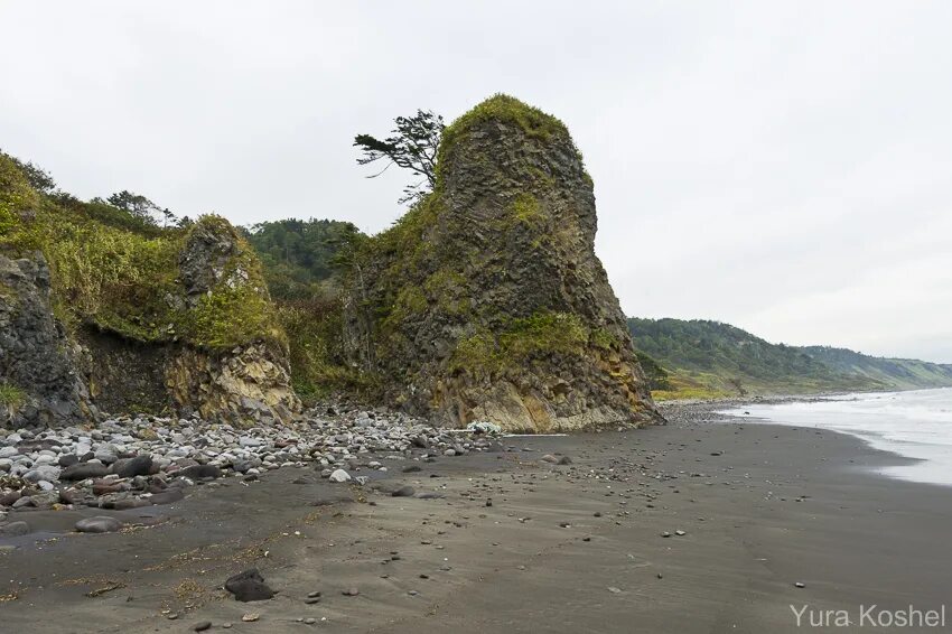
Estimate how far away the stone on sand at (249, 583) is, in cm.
372.1
